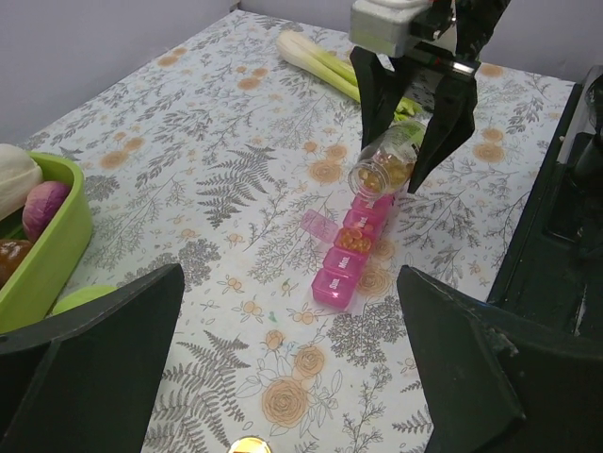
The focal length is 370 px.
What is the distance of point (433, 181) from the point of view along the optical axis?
466 mm

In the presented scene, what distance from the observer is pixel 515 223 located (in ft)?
1.365

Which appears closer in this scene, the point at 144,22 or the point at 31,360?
the point at 31,360

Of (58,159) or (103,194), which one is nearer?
(58,159)

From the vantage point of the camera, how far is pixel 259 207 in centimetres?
46.2

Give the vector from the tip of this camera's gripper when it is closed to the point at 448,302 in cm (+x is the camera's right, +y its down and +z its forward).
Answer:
(4.5, 0.2, -4.6)

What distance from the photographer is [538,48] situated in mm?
613

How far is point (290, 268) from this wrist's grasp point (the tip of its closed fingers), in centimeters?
25.4

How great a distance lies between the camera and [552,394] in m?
0.061

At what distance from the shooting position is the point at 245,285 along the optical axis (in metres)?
0.393

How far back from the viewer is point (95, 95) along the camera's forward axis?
68.7cm

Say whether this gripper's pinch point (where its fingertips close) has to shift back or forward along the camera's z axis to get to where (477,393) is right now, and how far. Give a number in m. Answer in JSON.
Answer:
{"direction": "back", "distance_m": 0.063}

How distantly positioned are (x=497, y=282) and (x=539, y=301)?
41mm

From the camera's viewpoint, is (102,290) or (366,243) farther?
(366,243)

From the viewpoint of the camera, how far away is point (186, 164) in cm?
52.4

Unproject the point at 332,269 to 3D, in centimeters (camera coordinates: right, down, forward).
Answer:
(3.8, 3.9, 37.0)

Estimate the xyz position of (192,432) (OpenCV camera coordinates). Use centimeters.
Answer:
(-8.5, 17.0, 30.9)

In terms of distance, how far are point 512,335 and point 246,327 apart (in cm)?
31.0

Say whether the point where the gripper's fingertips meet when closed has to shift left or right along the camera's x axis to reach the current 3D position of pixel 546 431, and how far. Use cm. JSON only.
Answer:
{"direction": "right", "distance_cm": 4.7}

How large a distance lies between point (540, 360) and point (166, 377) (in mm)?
338

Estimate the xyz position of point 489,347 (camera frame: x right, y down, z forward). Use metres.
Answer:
(0.043, 0.026, 0.081)

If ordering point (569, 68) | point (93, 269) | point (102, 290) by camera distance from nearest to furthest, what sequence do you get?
1. point (102, 290)
2. point (93, 269)
3. point (569, 68)

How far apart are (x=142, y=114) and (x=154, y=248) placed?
29.2 cm

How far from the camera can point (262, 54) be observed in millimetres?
712

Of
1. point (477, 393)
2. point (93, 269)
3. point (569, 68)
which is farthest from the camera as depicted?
point (569, 68)

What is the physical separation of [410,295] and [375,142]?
0.234 m

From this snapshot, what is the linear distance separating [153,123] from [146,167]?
0.357 feet
